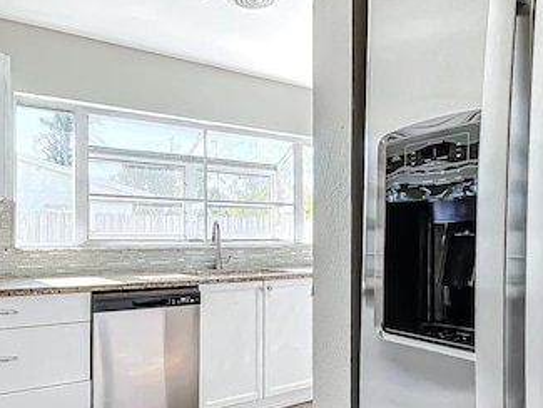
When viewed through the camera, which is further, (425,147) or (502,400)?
(425,147)

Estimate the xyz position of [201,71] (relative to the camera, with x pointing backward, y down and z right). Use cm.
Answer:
(-396, -99, -54)

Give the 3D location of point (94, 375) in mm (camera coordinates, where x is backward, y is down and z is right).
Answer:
(-2613, 918, -949)

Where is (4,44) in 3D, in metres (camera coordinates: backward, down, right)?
(-3.09, -0.95, -1.62)

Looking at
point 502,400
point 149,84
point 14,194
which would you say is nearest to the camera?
point 502,400

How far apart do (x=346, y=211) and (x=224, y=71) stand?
3332 millimetres

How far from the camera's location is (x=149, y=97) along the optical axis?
3671 mm

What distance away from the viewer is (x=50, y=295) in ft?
8.20

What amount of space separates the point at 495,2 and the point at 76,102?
3.12 m

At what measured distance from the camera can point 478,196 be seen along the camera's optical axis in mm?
679

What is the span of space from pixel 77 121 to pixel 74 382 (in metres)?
1.73

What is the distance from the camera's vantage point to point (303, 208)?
4581mm

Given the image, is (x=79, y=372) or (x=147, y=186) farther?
(x=147, y=186)

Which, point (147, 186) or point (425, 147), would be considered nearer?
point (425, 147)

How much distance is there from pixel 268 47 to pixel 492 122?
3183mm

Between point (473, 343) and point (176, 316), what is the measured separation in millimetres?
2404

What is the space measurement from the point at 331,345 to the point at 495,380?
1.29 feet

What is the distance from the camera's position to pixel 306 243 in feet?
14.8

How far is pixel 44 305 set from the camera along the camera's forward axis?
98.0 inches

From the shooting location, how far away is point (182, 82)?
12.6 feet

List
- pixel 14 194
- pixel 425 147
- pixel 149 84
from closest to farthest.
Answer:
pixel 425 147 → pixel 14 194 → pixel 149 84

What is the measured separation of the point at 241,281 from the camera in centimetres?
324

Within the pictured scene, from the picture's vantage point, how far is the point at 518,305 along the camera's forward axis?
2.08ft
